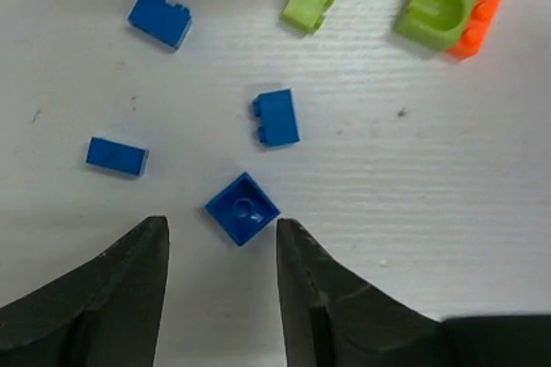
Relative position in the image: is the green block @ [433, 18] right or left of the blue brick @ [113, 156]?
right

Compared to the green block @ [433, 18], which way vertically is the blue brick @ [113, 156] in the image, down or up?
down

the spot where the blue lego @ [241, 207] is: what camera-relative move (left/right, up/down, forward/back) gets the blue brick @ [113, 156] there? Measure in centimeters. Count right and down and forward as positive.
(+3.6, +1.5, +0.8)

